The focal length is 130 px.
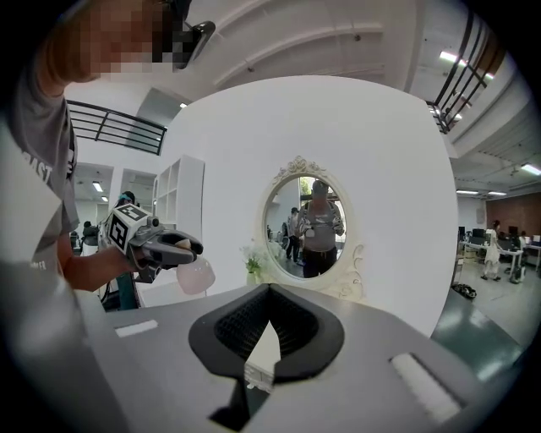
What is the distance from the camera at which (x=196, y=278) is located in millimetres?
217

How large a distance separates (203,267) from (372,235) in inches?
27.28

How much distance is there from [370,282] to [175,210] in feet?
5.368

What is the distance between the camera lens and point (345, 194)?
1.874 ft

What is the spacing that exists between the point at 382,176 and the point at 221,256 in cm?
122.2

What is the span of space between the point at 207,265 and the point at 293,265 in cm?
58.9

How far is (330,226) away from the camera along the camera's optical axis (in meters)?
0.626

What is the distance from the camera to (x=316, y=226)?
66.2cm

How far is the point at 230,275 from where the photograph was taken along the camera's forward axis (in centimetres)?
96.1

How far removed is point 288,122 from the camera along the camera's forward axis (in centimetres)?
72.1

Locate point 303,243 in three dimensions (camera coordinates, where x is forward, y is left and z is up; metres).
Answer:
(0.698, -0.189, -0.139)

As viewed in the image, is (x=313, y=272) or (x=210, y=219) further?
(x=210, y=219)

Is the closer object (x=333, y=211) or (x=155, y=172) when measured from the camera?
(x=333, y=211)

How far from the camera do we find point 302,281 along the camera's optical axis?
0.690 m

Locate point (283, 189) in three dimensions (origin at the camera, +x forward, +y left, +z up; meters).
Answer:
(0.754, -0.080, 0.176)

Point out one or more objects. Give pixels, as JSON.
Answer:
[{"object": "oval mirror", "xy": [311, 227]}]

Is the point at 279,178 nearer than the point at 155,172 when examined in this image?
Yes

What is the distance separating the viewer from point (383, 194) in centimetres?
49.8
